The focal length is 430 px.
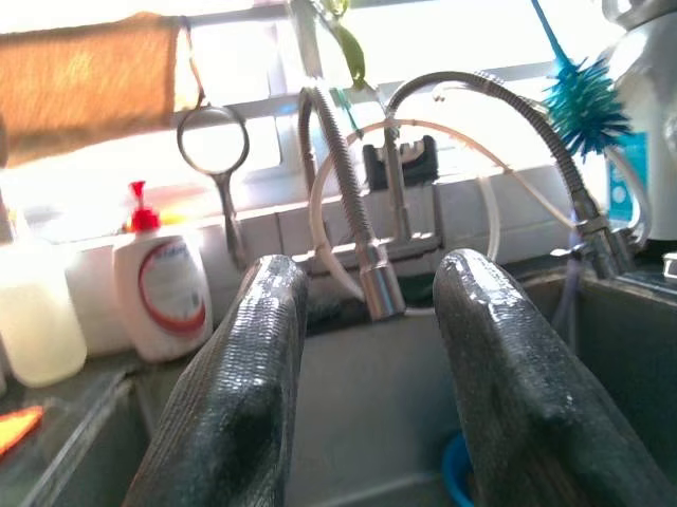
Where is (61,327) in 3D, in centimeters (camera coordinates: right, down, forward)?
(-29.5, 8.5, 44.0)

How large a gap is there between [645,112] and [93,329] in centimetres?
65.3

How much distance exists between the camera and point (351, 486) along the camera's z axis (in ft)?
1.60

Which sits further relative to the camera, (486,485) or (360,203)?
(360,203)

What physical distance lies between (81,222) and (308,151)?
0.31 m

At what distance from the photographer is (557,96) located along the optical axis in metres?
0.37

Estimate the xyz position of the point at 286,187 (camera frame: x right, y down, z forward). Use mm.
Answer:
(-74, -83, 570)

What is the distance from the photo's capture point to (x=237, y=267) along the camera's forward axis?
50.2 cm

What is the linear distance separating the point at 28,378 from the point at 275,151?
381mm

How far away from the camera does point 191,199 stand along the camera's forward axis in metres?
0.52

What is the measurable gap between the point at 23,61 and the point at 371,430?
54.3 cm

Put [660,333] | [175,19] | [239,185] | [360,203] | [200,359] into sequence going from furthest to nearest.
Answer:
1. [239,185]
2. [175,19]
3. [660,333]
4. [360,203]
5. [200,359]

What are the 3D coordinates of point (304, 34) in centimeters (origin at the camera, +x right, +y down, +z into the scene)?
(-4.1, -24.0, 46.8)

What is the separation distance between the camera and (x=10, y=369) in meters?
0.44

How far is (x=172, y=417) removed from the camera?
0.06 metres

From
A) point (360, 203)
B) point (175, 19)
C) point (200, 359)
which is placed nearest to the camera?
point (200, 359)

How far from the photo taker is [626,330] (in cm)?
43.9

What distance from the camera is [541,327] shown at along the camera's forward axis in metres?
0.07

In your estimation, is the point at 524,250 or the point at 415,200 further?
the point at 524,250

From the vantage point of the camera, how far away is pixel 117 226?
0.54m

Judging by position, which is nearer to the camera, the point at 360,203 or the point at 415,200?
the point at 360,203

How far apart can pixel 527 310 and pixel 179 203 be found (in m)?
0.50
